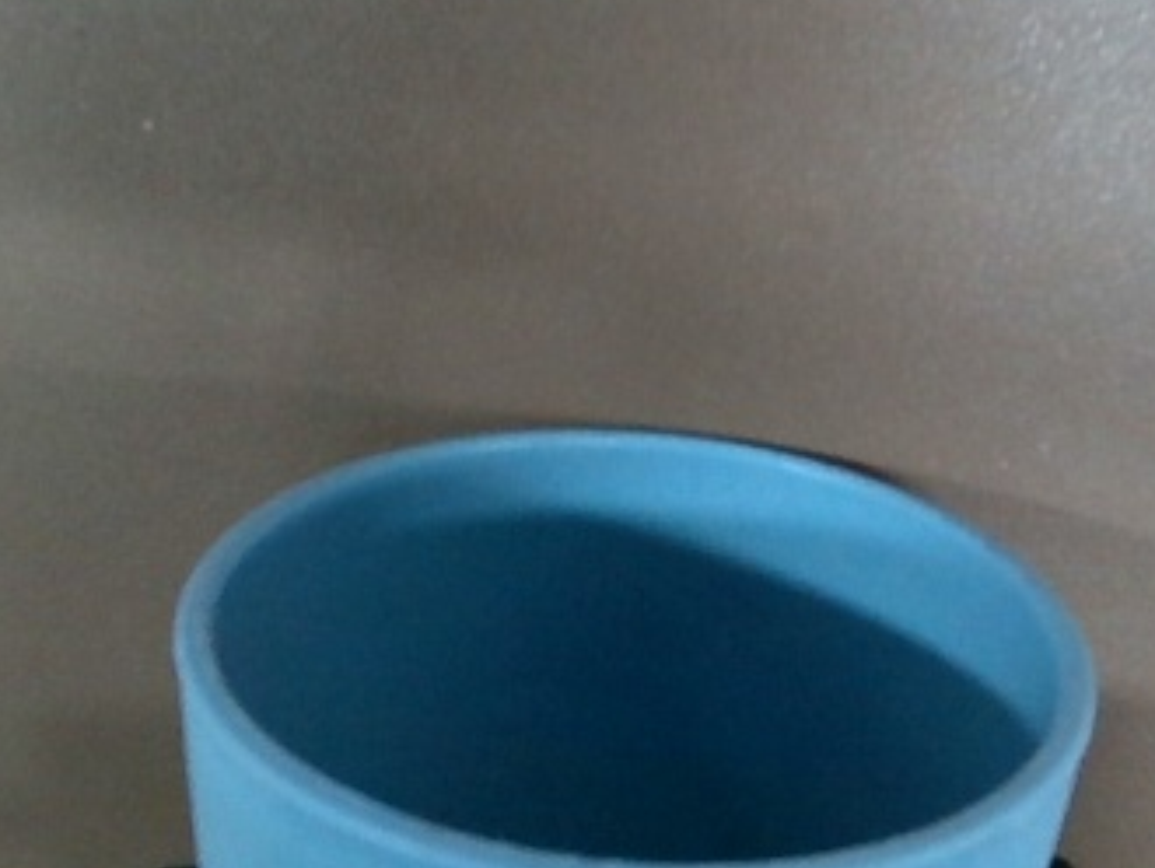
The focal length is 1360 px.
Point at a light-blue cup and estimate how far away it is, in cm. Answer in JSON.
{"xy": [635, 764], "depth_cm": 15.9}
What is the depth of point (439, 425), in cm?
14.7
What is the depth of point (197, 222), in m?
0.142
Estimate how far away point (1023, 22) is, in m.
0.133
